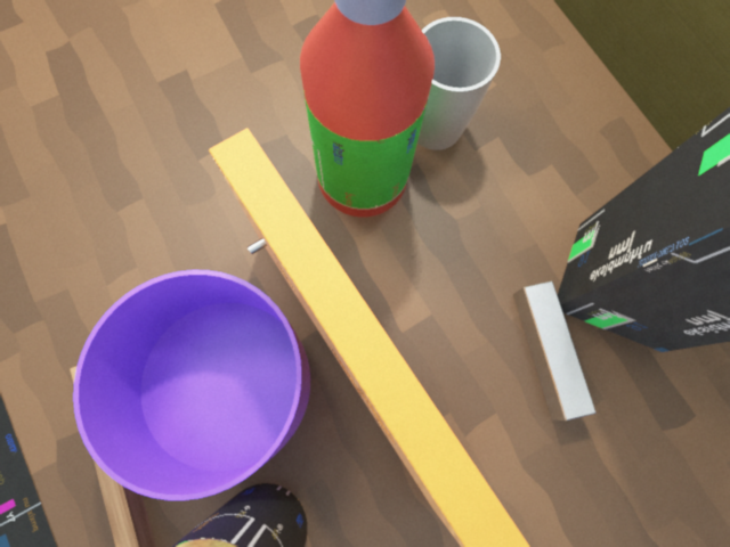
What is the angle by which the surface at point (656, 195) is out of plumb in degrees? 0
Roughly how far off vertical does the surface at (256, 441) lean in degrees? 90
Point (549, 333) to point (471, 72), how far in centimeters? 18.3
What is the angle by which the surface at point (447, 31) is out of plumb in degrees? 1
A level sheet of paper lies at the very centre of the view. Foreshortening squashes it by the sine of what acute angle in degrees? 75
